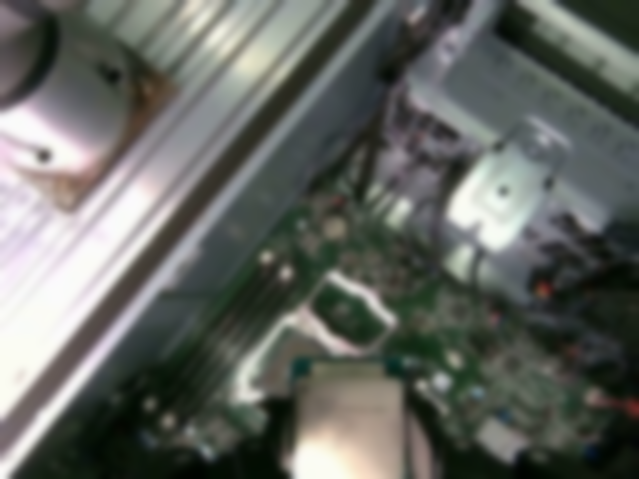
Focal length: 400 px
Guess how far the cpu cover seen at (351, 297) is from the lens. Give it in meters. It's roughly 0.327 metres from the lens.
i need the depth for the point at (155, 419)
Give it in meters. Somewhere near 0.322 metres.
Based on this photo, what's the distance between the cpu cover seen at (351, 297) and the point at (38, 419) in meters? About 0.218 metres apart.
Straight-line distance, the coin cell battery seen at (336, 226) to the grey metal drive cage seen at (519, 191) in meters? They're about 0.139 metres apart.
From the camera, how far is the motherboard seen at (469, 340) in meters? Its depth is about 0.319 metres.
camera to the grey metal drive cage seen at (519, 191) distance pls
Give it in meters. Roughly 0.250 metres from the viewpoint.
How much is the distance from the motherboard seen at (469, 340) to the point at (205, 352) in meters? The distance is about 0.216 metres.
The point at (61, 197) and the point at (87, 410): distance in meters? Best guess: 0.210 metres.
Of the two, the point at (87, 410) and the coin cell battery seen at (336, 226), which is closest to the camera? The point at (87, 410) is nearer.
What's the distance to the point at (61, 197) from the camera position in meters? Estimated at 0.366 metres.
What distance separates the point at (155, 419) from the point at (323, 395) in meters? Somewhere around 0.239 metres.
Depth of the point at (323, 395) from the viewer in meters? I'd estimate 0.146 metres.
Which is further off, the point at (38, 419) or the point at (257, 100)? The point at (257, 100).
